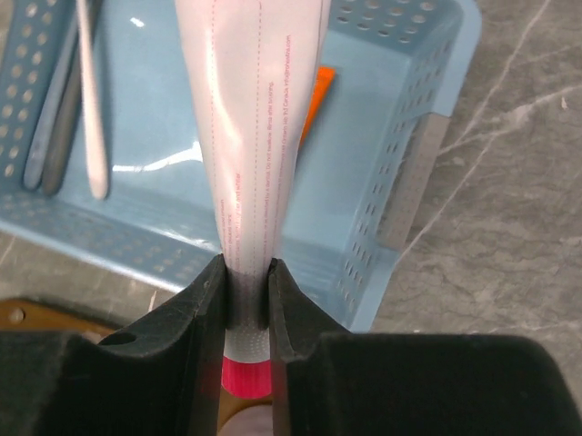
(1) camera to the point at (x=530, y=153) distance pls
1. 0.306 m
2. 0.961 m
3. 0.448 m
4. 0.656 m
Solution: 1
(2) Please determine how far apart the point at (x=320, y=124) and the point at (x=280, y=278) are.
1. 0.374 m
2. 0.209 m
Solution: 2
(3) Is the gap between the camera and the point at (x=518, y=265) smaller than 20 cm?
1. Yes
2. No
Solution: 2
